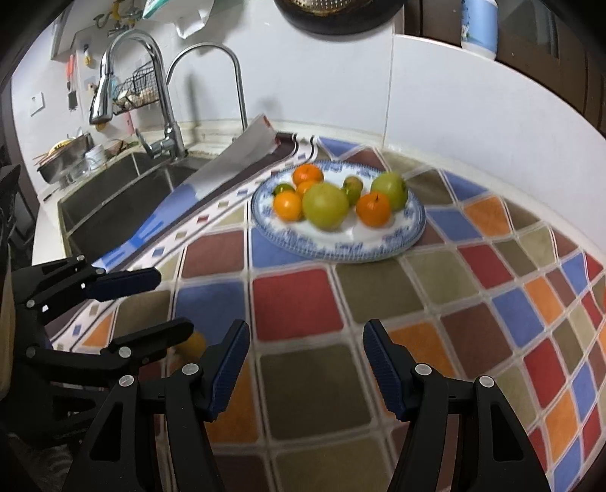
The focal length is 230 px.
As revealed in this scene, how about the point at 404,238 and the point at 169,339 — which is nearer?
the point at 169,339

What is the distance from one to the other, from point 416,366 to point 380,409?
0.086m

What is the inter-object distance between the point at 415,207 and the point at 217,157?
304mm

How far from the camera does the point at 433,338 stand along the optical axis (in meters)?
0.166

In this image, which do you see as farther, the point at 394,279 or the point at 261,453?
the point at 394,279

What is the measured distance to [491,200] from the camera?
26.3 cm

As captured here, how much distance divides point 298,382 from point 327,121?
0.405m

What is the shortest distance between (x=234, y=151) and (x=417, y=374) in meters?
0.390

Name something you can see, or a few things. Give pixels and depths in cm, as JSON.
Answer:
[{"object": "sink", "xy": [113, 197], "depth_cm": 41.0}]

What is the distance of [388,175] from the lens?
0.853 feet

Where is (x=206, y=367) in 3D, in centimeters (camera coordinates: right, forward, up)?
(-3.8, 7.7, -4.1)

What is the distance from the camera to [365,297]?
0.197 m

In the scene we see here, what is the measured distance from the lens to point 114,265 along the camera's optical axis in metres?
0.243

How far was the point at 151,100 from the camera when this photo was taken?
1.542 ft

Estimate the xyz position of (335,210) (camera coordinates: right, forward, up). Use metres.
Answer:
(0.029, 0.231, 0.050)

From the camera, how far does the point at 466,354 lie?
15.2 cm

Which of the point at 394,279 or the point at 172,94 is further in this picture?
the point at 172,94

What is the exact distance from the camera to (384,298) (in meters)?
0.196
